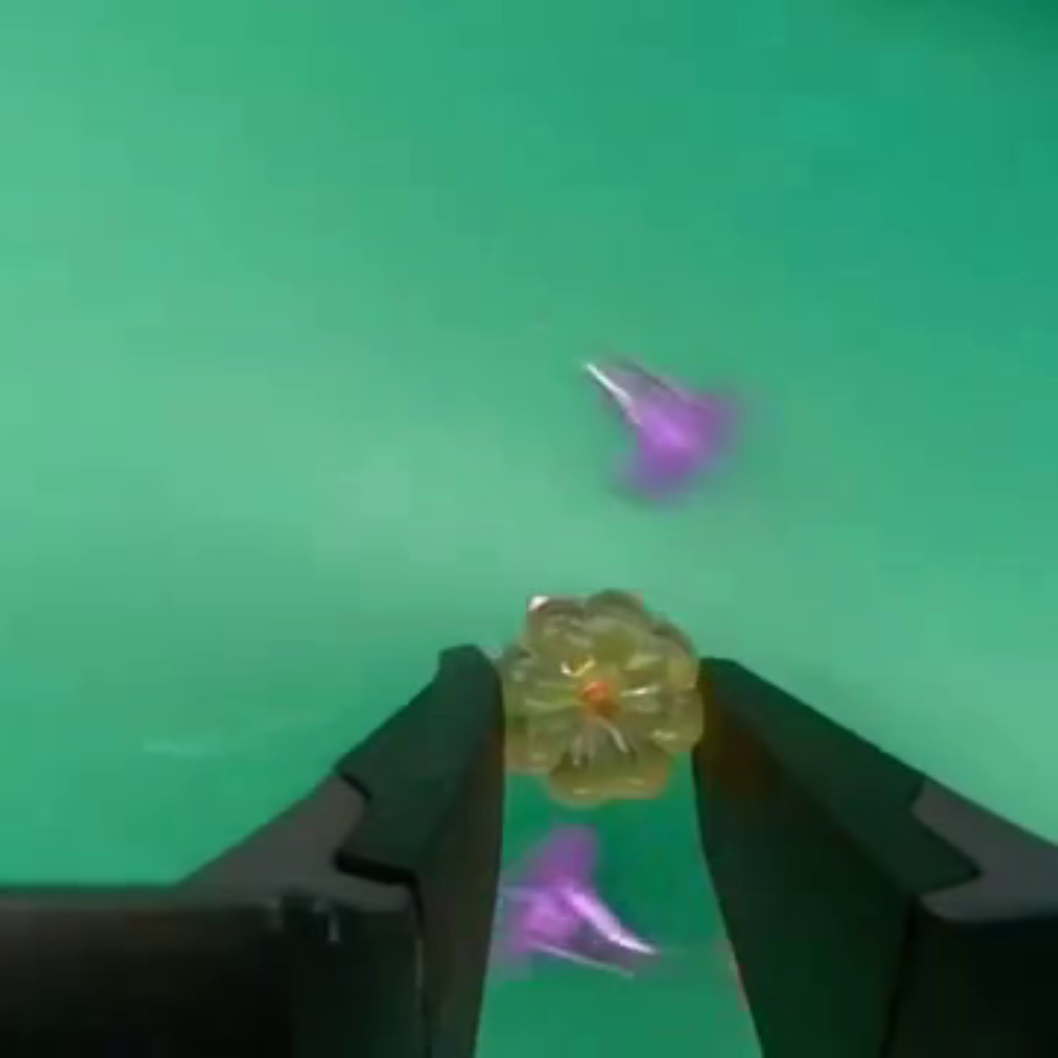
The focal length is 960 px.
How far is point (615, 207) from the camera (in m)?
0.146
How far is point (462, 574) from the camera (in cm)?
13.8
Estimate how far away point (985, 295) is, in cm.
13.8
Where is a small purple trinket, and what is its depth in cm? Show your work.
Pixel: (556, 921)
Opposite edges: (528, 855), (588, 966)
Size in pixels = √((588 - 528)² + (966 - 855)²) = 126 px
True size ≈ 1.7 cm
Distance from the camera = focal length · true size / size in pixels = 960 · 1.7 / 126 = 13.0 cm
